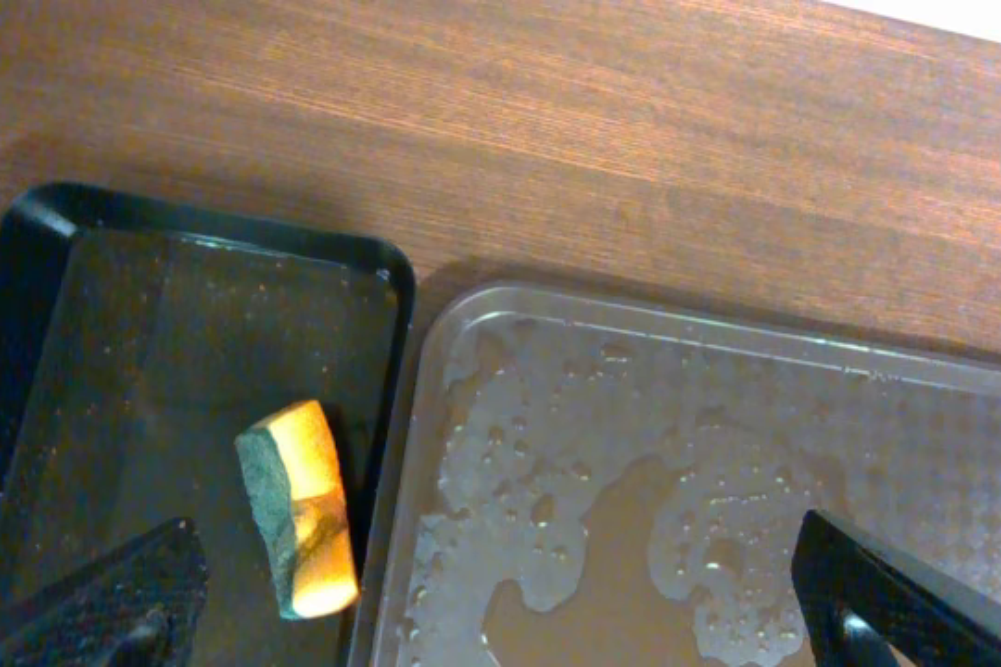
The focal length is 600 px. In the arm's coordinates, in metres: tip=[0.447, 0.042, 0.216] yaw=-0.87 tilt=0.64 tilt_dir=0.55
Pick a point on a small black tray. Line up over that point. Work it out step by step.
Small black tray: pixel (23, 352)
Spot straight below the gripper: (451, 473)
Error right in the picture ≈ -0.206 m
Error up in the picture ≈ 0.055 m
Picture right, in the arm's axes = (cos(yaw), sin(yaw)) = (cos(-0.87), sin(-0.87)) = (0.645, -0.764)
Picture up, in the arm's axes = (-sin(yaw), cos(yaw)) = (0.764, 0.645)
Move = error right * picture right + error up * picture up = -0.206 * (0.645, -0.764) + 0.055 * (0.764, 0.645) = (-0.091, 0.193) m
Goal = tip + move = (0.447, 0.042) + (-0.091, 0.193) = (0.356, 0.235) m
Length of the move = sqrt((-0.091)^2 + 0.193^2) = 0.213 m
Lined up before moving (within 0.02 m)? 0.213 >= 0.02, so no
